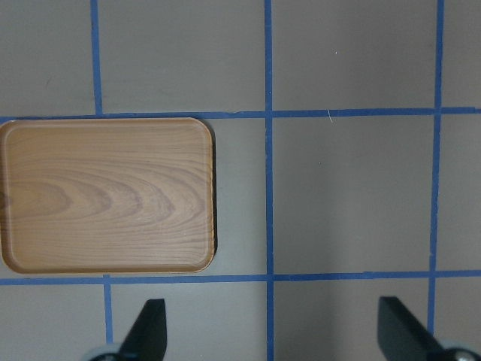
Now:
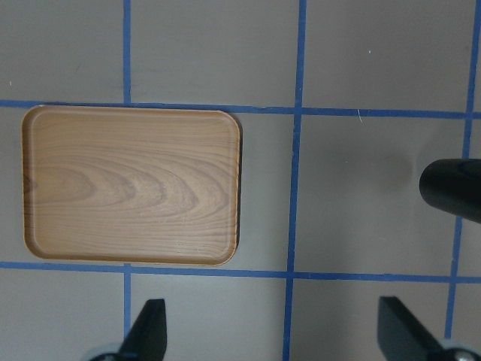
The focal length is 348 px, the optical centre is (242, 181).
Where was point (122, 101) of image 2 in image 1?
[93, 112]
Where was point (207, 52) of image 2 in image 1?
[176, 60]
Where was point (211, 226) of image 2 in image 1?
[189, 232]
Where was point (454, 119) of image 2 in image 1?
[423, 116]
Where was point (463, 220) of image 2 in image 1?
[438, 215]
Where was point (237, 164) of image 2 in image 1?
[210, 170]
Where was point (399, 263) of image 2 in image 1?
[378, 260]
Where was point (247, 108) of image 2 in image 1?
[218, 114]
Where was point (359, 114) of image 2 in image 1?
[329, 115]
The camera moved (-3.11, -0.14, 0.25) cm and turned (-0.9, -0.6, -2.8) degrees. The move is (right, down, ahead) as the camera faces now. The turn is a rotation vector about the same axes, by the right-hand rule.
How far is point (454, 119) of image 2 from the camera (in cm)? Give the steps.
Match in image 1: (423, 116)
Lens distortion: small
Corrected for the turn = (423, 116) rotated by (0.9, 0.6, 2.8) degrees = (431, 119)
Disparity in x = 431 - 454 = -23 px
Pixels from centre = 431 - 242 = 189 px
Depth = (focal length * move right - pixels from centre * move ahead) / disparity = (348 * (-3.11) - 189 * 0.25) / (-23) = (-1082.28 - 47.25) / (-23) = -1129.53 / (-23) = 49.1 cm
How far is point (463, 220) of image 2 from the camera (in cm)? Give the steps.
Match in image 1: (438, 215)
Lens distortion: small
Corrected for the turn = (438, 215) rotated by (0.9, 0.6, 2.8) degrees = (441, 219)
Disparity in x = 441 - 463 = -22 px
Pixels from centre = 441 - 242 = 199 px
Depth = (focal length * move right - pixels from centre * move ahead) / disparity = (348 * (-3.11) - 199 * 0.25) / (-22) = (-1082.28 - 49.75) / (-22) = -1132.03 / (-22) = 51.5 cm
